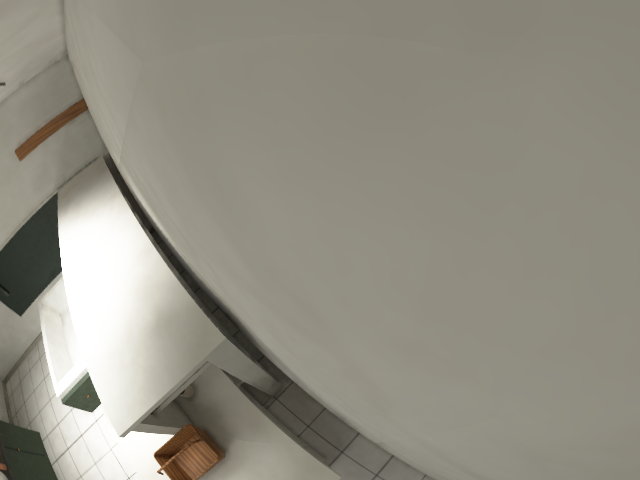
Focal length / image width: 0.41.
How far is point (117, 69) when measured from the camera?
0.228m

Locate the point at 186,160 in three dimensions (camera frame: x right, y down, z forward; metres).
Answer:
(-0.130, -0.078, 0.225)

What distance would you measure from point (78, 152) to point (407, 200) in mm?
3961

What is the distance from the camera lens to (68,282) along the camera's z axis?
49.69 inches

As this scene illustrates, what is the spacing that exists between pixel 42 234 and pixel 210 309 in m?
2.752

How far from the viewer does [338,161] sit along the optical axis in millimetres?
95

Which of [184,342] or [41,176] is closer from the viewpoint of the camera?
[184,342]

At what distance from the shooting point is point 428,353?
141 millimetres

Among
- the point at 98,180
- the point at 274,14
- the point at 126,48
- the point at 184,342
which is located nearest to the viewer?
the point at 274,14

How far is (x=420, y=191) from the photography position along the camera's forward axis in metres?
0.079

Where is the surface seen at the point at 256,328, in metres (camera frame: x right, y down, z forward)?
(-0.214, 0.299, 0.833)

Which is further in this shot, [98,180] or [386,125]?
[98,180]

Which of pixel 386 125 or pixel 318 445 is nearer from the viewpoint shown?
pixel 386 125

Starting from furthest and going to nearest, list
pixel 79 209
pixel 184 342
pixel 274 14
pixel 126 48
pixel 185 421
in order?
pixel 79 209 → pixel 185 421 → pixel 184 342 → pixel 126 48 → pixel 274 14

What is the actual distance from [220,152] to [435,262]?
0.146m

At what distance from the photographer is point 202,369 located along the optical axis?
3.985ft

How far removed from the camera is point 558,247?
52mm

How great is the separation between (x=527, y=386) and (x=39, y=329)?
5.495 metres

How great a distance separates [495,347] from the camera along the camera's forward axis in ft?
0.311

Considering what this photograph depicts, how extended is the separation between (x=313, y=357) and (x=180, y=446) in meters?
1.700

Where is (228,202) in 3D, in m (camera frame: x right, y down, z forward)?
(-0.077, -0.032, 0.211)

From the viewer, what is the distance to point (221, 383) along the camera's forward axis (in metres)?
1.549

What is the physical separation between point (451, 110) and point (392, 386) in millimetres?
263
